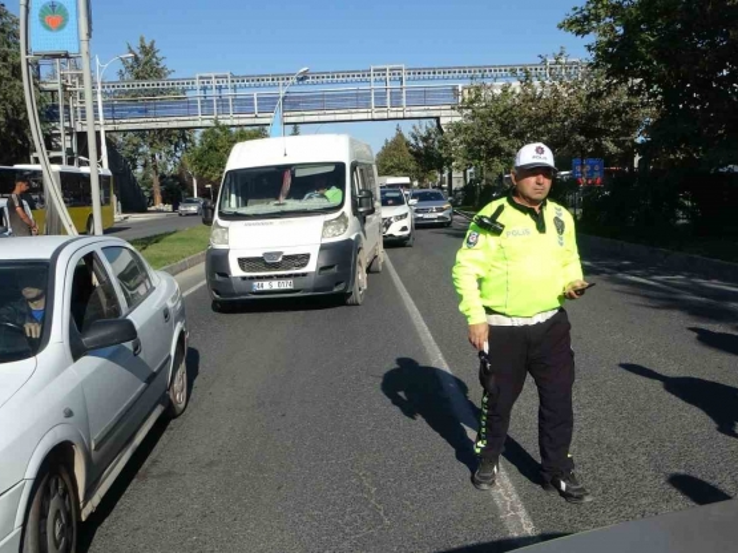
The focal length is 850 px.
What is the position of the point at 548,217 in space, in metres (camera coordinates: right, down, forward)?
(0.91, -0.30, 4.31)

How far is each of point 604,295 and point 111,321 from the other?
31.1ft

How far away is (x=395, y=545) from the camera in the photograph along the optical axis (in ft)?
12.9

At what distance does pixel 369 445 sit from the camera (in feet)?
17.8

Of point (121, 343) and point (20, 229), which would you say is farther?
point (20, 229)

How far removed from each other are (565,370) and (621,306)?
733 cm

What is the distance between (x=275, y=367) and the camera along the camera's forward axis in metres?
7.95

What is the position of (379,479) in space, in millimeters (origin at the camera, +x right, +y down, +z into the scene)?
(60, 1156, 4828)

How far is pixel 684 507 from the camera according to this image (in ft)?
13.8

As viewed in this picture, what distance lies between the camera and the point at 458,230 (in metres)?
30.4

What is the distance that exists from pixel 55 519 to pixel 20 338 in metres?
1.01

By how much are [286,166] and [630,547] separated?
1034 cm

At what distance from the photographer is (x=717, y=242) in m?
18.2

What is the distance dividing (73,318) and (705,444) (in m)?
3.80

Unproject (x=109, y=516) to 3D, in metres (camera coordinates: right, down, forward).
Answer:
(-1.35, 1.25, 4.38)

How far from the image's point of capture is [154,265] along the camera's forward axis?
16959 millimetres

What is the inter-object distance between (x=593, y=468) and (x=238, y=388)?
129 inches

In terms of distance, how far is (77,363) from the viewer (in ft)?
13.2

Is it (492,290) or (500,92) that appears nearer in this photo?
(492,290)

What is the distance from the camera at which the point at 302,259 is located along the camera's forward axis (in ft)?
35.9

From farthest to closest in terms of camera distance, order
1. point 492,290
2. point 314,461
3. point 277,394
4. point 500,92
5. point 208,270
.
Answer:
1. point 500,92
2. point 208,270
3. point 277,394
4. point 314,461
5. point 492,290

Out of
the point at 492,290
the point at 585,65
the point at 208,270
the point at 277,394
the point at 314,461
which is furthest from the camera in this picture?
the point at 585,65

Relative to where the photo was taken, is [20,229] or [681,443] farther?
[20,229]
